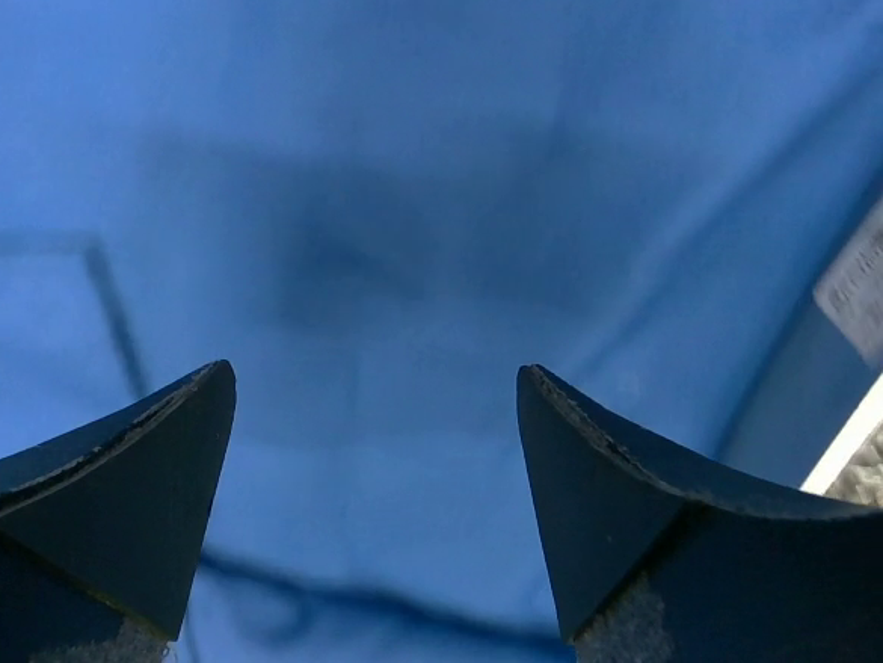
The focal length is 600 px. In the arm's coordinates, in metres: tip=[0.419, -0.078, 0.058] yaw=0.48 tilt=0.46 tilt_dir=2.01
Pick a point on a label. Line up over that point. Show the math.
Label: pixel (847, 293)
Where the gripper would land: (379, 319)
Error right in the picture ≈ 0.131 m
Error up in the picture ≈ 0.013 m
Picture right, in the arm's axes = (cos(yaw), sin(yaw)) = (cos(0.48), sin(0.48)) = (0.887, 0.462)
Picture up, in the arm's axes = (-sin(yaw), cos(yaw)) = (-0.462, 0.887)
Move = error right × picture right + error up × picture up = 0.131 × (0.887, 0.462) + 0.013 × (-0.462, 0.887) = (0.110, 0.072) m
Target = tip + move = (0.419, -0.078) + (0.110, 0.072) = (0.529, -0.006) m
Distance to move = √(0.110² + 0.072²) = 0.131 m
Lined up to begin with (within 0.02 m)? 0.131 ≥ 0.02, so no
